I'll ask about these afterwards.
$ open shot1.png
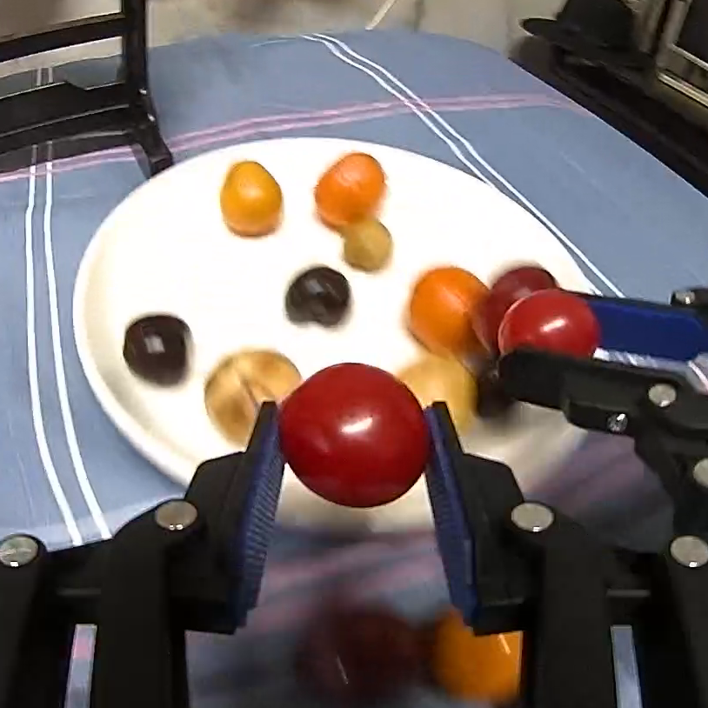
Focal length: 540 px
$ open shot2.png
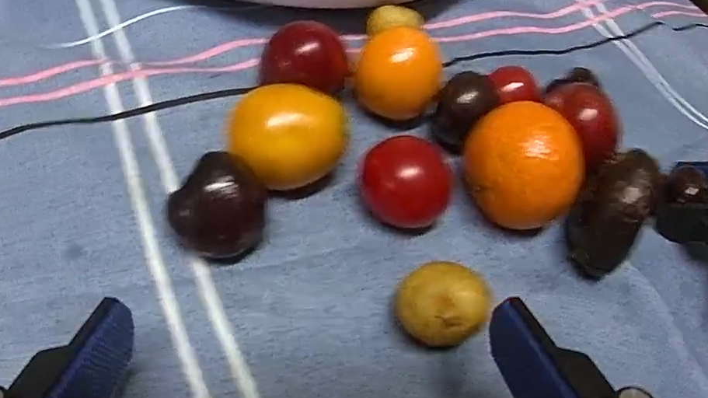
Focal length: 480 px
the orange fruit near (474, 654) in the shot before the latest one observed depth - 131 mm
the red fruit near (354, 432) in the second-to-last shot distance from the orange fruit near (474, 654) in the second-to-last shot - 96 mm
